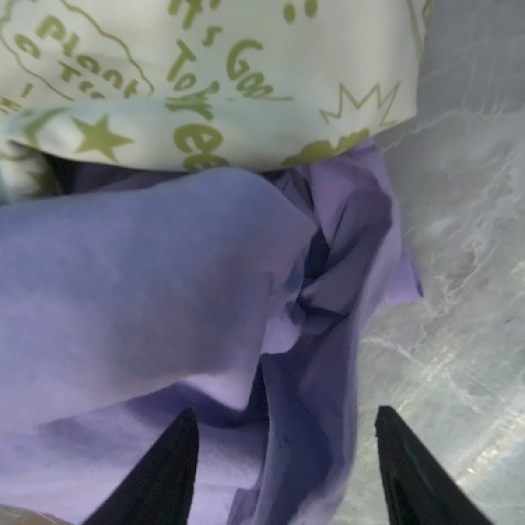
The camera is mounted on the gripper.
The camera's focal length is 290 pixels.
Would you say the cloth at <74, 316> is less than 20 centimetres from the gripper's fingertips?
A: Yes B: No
A: Yes
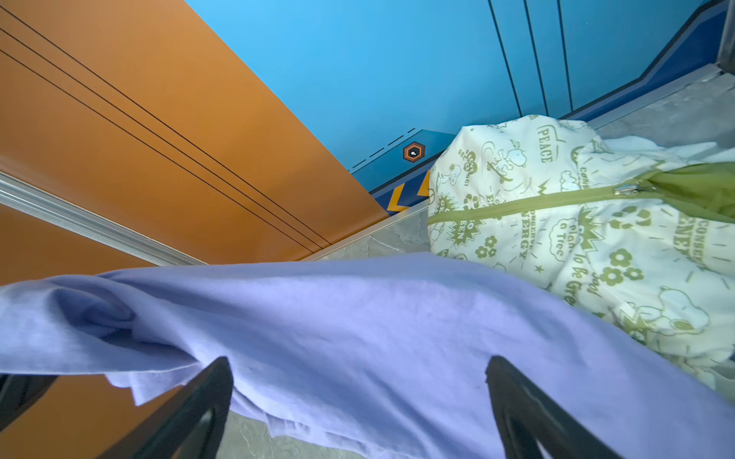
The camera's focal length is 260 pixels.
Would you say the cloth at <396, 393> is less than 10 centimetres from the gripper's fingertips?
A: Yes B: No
B: No
